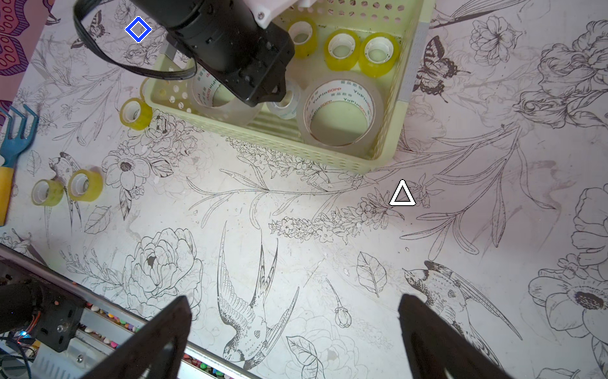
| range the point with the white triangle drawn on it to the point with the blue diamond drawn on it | 20.5 inches |
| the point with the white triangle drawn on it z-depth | 10.8 inches |
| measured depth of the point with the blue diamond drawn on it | 15.2 inches |
